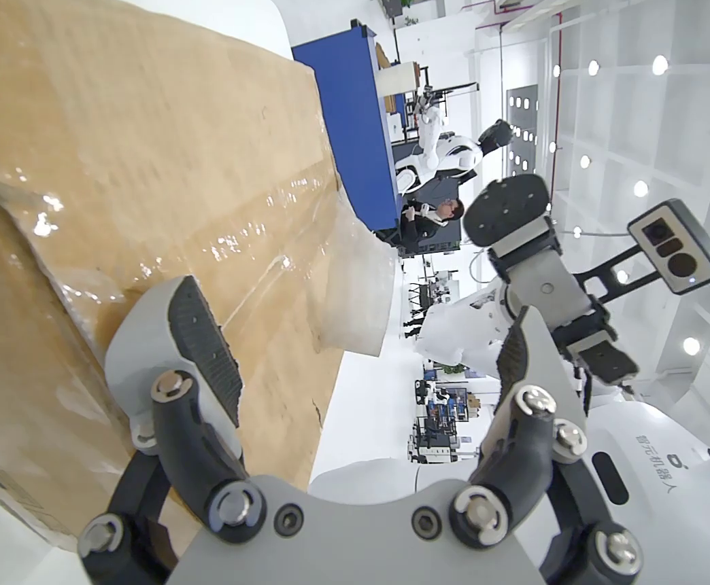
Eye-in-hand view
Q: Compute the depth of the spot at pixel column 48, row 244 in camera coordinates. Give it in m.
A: 0.072 meters
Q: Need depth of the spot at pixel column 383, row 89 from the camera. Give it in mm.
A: 1003 millimeters
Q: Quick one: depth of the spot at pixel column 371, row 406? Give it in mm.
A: 4155 millimeters
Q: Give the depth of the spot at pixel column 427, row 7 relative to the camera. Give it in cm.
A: 601.5 centimeters
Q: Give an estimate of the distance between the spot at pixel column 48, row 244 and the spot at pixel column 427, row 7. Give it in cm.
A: 818.9 centimeters
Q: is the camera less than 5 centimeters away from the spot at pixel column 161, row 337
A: no
